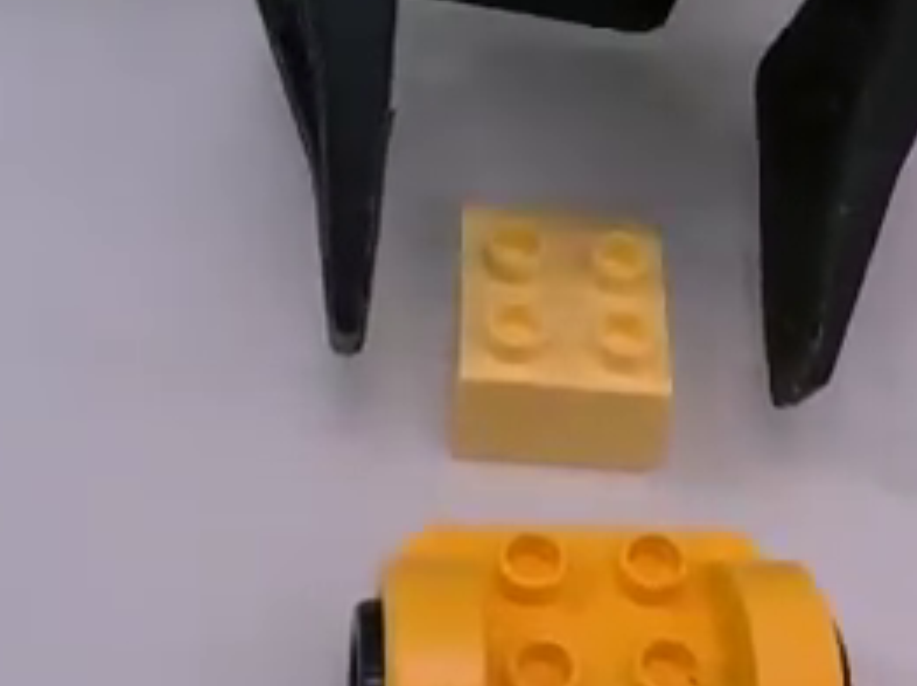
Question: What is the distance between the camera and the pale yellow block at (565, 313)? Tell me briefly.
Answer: The z-distance from the camera to the pale yellow block at (565, 313) is 210 mm.

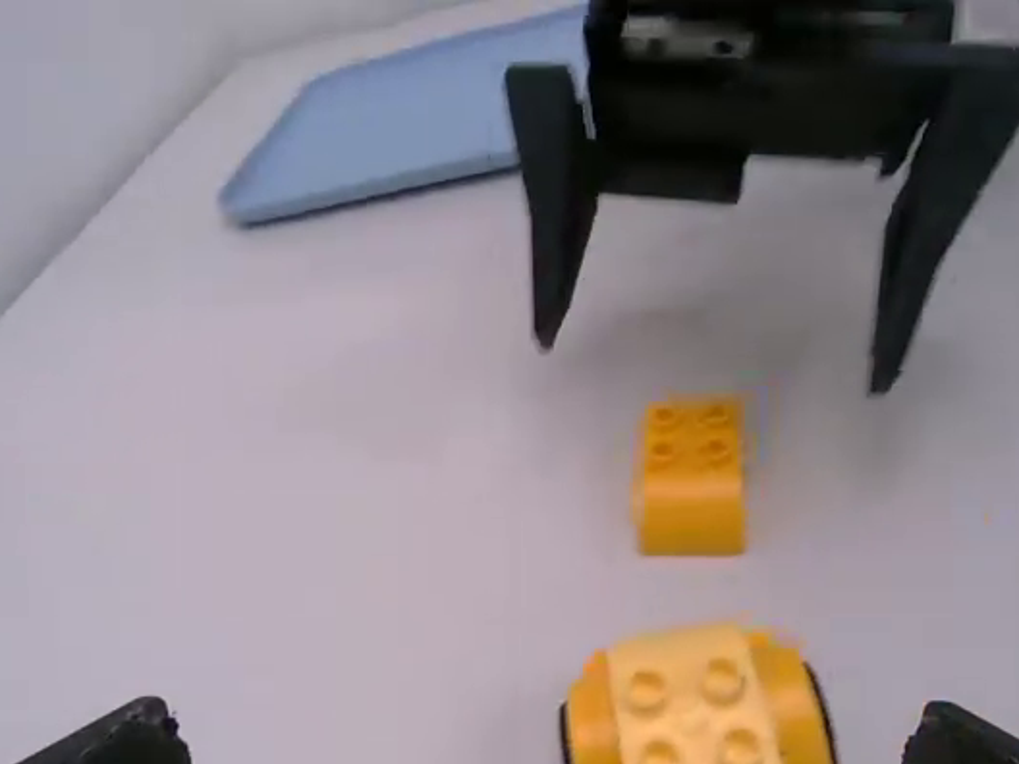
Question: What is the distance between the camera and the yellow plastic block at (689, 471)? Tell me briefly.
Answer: The z-distance from the camera to the yellow plastic block at (689, 471) is 230 mm.

